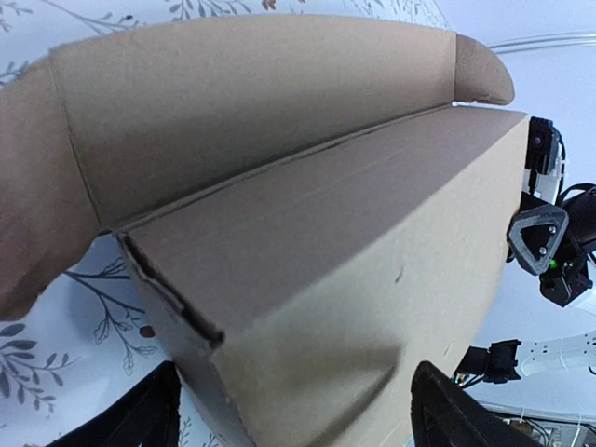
The distance from the camera to the spot at column 434, row 13 comes out to 52.8 centimeters.
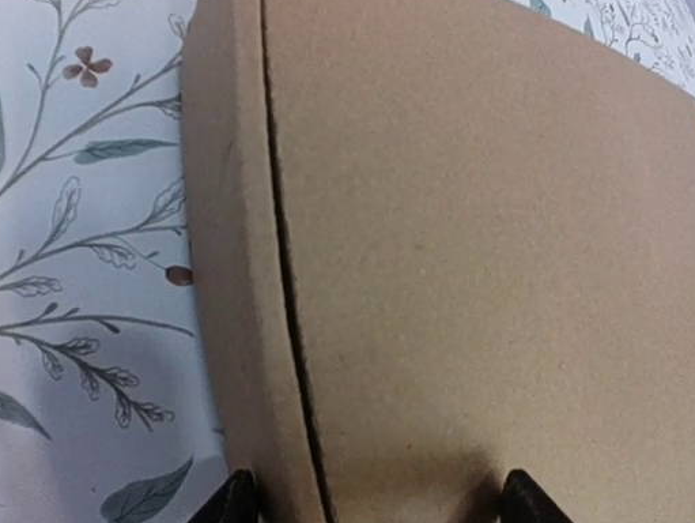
The distance from the camera to the spot at column 555, row 364 comes out to 10.3 centimeters.
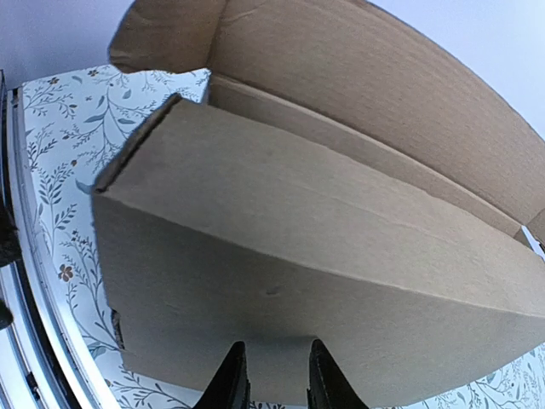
The distance from the camera to the spot at column 275, row 337 comes out to 9.6 centimeters.
